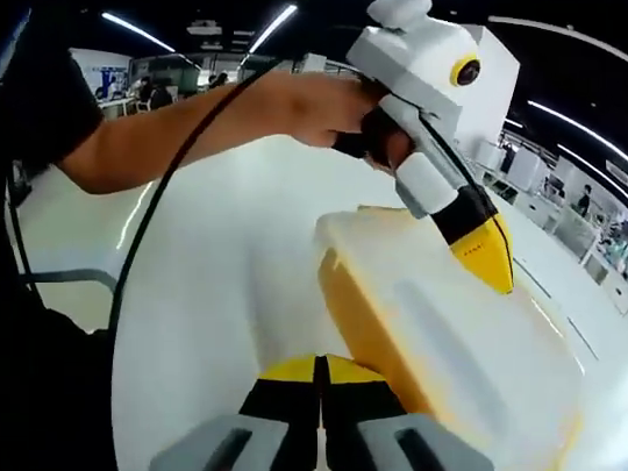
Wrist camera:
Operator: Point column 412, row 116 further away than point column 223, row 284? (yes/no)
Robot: no
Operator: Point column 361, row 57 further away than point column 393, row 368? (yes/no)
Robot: yes
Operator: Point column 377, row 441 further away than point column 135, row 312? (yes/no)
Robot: no
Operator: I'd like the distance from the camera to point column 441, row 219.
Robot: 12.6 cm
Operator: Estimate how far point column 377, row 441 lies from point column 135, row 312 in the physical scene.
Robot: 18.3 cm
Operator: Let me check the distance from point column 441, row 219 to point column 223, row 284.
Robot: 17.0 cm
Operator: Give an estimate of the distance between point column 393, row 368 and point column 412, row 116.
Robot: 13.1 cm
